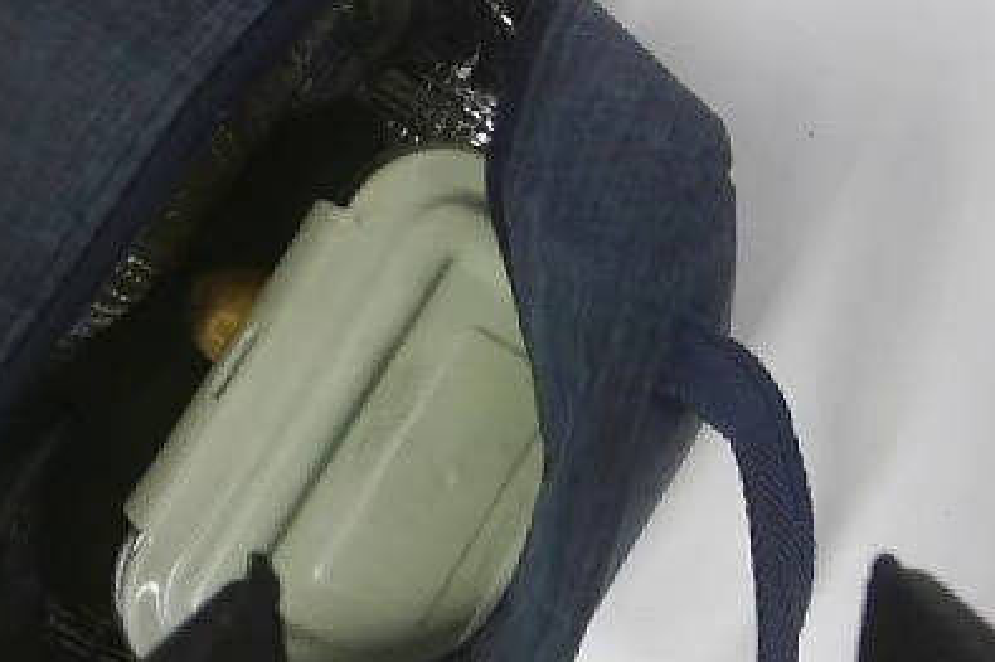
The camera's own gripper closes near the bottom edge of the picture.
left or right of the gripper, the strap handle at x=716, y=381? right
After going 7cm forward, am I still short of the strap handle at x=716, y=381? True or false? true
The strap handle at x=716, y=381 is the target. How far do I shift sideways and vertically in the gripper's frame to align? right 3.4cm, then down 3.1cm
